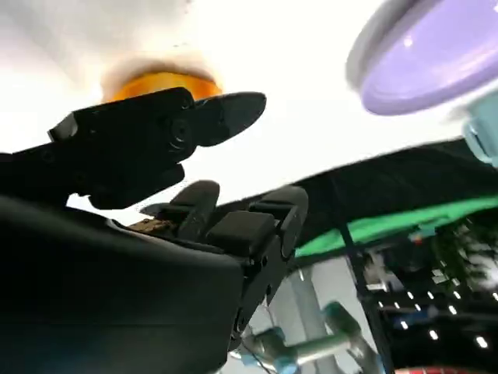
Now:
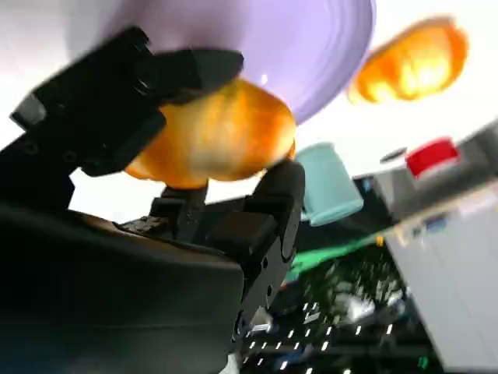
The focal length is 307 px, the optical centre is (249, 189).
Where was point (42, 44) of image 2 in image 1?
[339, 47]
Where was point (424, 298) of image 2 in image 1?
out of view
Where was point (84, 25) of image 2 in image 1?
[370, 29]
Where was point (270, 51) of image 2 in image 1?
[497, 13]
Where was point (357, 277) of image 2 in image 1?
[497, 238]
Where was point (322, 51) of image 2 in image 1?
out of view
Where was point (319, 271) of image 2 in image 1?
[446, 230]
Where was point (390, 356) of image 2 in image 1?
out of view
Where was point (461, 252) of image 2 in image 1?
out of view
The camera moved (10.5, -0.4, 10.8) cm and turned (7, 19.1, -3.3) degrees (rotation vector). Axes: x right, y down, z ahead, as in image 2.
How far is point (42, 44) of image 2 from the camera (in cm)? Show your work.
Same point in image 1: (339, 47)
Lens distortion: small
Without the rotation = (339, 47) rotated by (-7, -19.1, 3.3) degrees = (239, 97)
Parallax in x = 239 − 42 = 197 px
Pixels from centre = 239 − 249 = -10 px
Depth = (focal length × move right − pixels from centre × move ahead) / parallax = (307 × 10.5 − (-10) × 10.8) / 197 = (3223.5 − (-108)) / 197 = 3331.5 / 197 = 16.9 cm
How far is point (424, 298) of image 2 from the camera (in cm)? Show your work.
Same point in image 1: out of view, so can't triangulate
Depth by eye ≈ 234.2 cm
